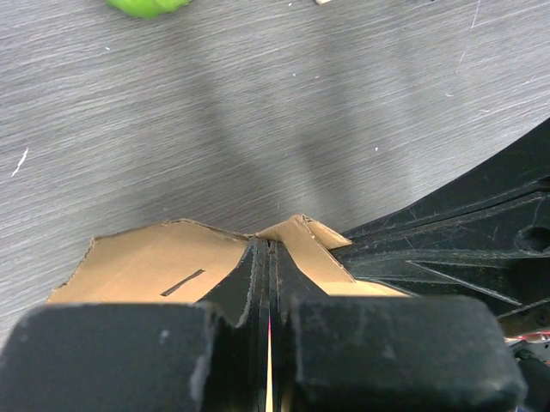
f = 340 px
* **real distance point (x=515, y=99) to point (x=88, y=166) (centimetres):** 42.8
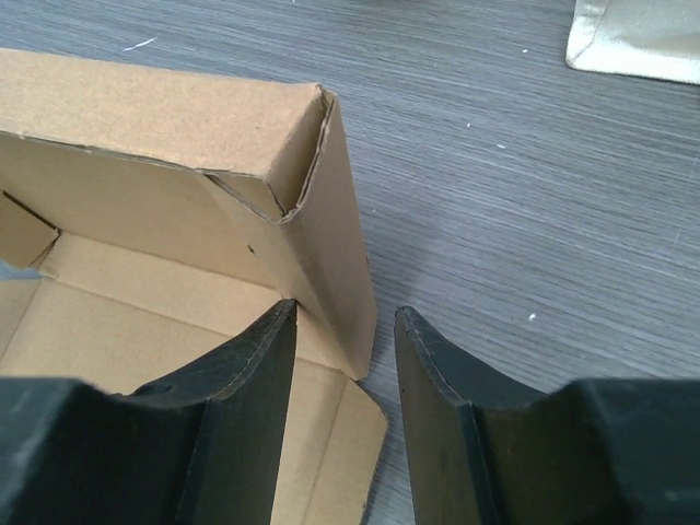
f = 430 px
* **real distance point (x=515, y=218) to point (x=225, y=388) (centimetres):** 17.4
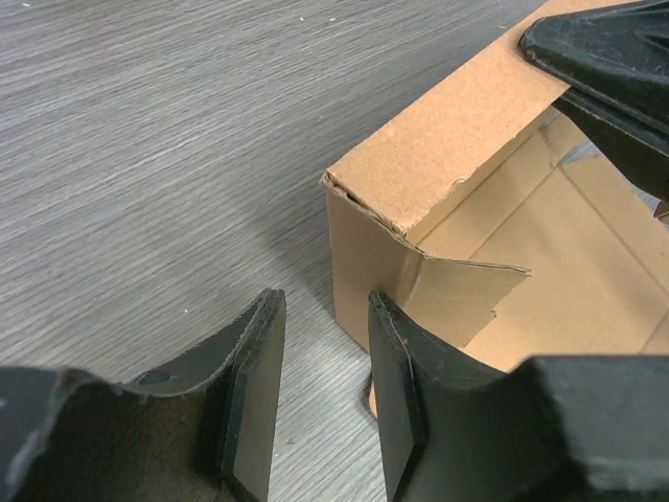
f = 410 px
* **real distance point (x=253, y=463) to point (x=0, y=267) (centimetres):** 17.3
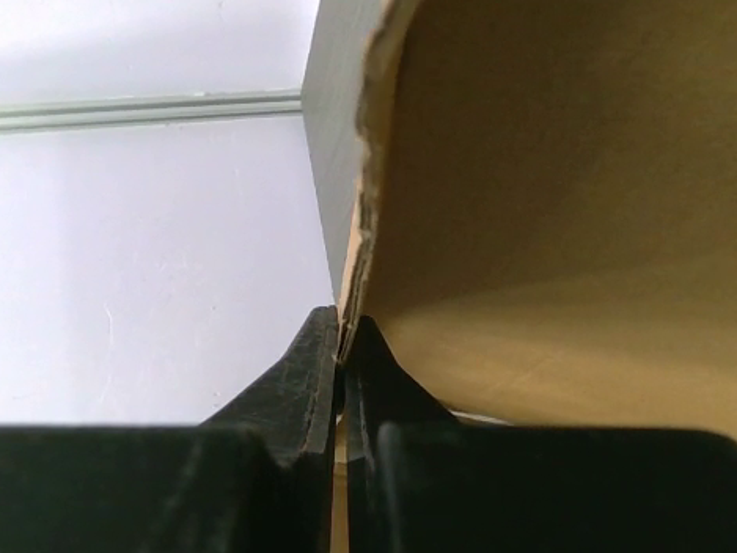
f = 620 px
* **real distance point (x=513, y=245) to point (x=36, y=41) (centimetres):** 77.5
